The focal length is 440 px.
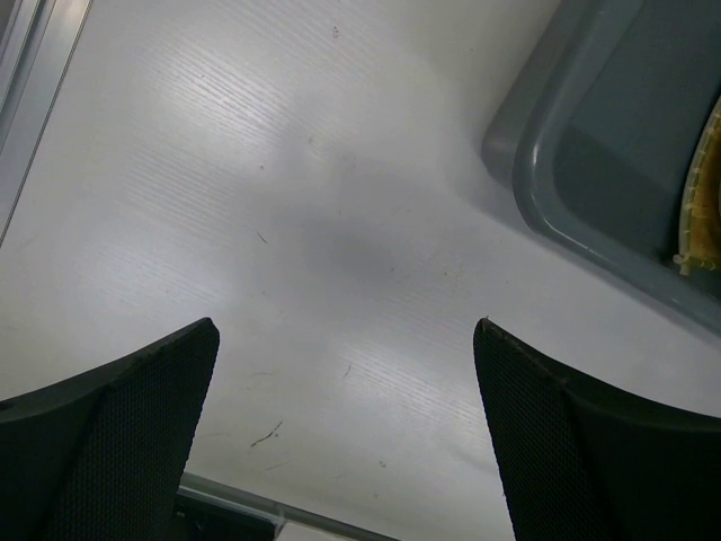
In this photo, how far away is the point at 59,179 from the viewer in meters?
0.334

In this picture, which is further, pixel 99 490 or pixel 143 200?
pixel 143 200

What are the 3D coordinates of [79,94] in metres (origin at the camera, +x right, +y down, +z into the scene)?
(-0.205, -0.132, 0.319)

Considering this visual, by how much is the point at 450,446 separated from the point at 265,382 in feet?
0.680

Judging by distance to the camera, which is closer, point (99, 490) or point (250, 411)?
point (99, 490)

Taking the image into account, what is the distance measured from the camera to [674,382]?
482 mm

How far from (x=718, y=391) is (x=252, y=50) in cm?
59.4

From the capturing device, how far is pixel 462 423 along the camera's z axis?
0.457 metres

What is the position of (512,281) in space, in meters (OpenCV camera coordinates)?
(0.142, 0.006, 0.415)

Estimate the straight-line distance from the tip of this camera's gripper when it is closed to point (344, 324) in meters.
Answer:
0.256

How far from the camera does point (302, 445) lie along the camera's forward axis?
438 millimetres

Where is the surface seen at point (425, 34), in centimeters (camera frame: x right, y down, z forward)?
(5.0, -18.6, 34.0)

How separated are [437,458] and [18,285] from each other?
0.419 meters

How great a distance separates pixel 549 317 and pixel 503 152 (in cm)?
16.9

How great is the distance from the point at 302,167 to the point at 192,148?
8.6cm

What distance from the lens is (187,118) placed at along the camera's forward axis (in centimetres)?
33.4

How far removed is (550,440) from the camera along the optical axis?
8.7 centimetres

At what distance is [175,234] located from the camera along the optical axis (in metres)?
0.359

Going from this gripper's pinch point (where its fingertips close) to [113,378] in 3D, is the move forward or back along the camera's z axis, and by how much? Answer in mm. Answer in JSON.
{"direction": "back", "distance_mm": 57}

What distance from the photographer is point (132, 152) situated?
1.102ft

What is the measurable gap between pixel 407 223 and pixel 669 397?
36.9 cm

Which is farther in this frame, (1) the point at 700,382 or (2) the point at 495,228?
(1) the point at 700,382

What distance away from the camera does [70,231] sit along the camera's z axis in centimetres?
34.7

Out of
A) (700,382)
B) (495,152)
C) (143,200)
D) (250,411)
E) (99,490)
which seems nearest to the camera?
(99,490)

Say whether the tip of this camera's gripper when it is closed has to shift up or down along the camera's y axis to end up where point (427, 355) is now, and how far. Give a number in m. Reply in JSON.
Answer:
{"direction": "down", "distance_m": 0.061}

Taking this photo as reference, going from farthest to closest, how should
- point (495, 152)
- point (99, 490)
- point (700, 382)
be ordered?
point (700, 382) → point (495, 152) → point (99, 490)

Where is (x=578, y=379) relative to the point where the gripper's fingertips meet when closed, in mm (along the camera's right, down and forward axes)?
(52, 5, -57)
